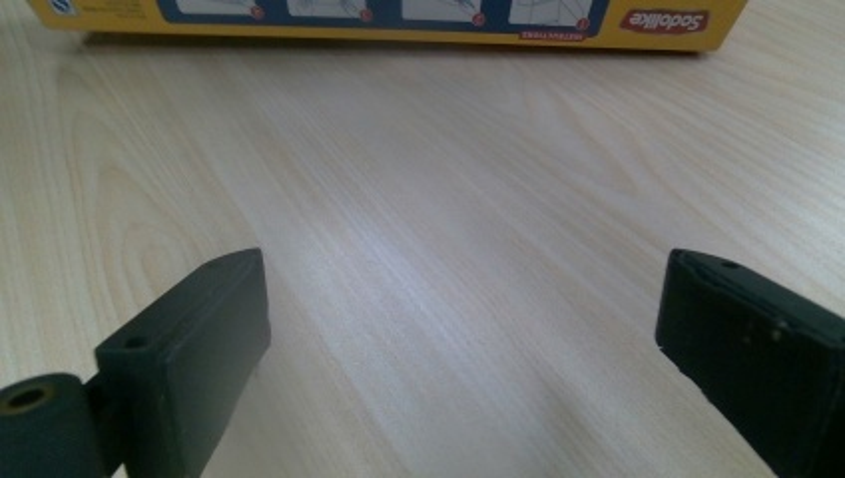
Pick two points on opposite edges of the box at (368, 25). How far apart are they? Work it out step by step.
Physical size: about 34.2 cm
Edge pixels: (46, 25), (732, 25)
Apparent size = 732 - 46 = 686 px
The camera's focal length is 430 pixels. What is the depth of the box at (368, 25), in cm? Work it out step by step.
Depth = focal length * physical size / apparent size = 430 * 34.2 / 686 = 21.4 cm
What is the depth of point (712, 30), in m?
0.212
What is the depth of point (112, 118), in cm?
20.1
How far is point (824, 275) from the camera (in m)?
0.155
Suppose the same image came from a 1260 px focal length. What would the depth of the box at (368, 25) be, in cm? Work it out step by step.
Depth = focal length * physical size / apparent size = 1260 * 34.2 / 686 = 62.8 cm
